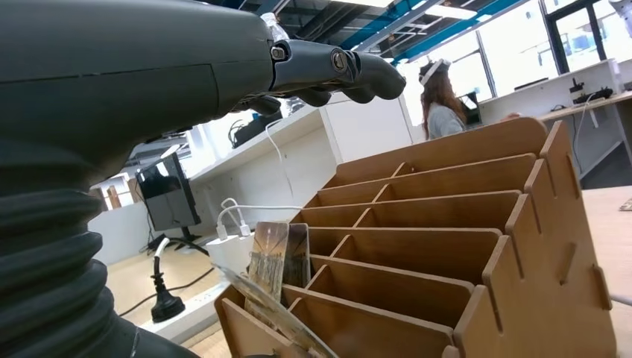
1. Depth to the point at (301, 306), please. [centimeters] Return JSON.
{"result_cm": 18.7}
2. Depth to the point at (410, 239), please. [centimeters] Return JSON.
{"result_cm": 18.0}
3. How much is the distance from the point at (410, 239) to the point at (301, 306) (centimeters)? Return JSON.
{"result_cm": 7.4}
